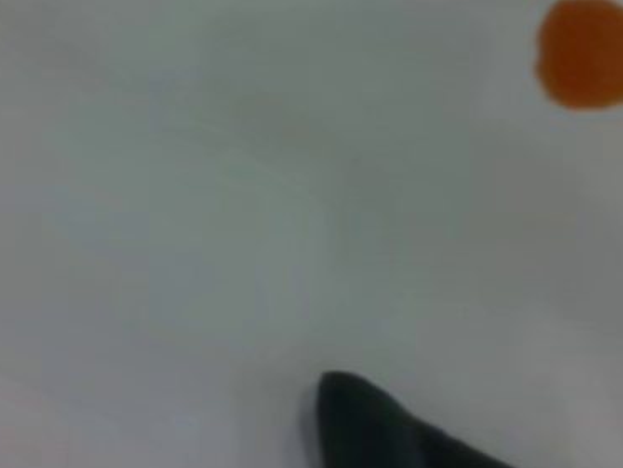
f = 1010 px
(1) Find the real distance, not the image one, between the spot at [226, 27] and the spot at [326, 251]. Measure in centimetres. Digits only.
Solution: 10.3
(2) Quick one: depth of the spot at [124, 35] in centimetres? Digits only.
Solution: 38.0
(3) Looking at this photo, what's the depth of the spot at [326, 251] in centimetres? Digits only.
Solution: 34.0
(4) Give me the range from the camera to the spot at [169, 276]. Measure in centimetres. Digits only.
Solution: 33.2
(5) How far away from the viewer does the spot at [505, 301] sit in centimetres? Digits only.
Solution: 33.5
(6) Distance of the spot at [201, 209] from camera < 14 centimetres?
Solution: no
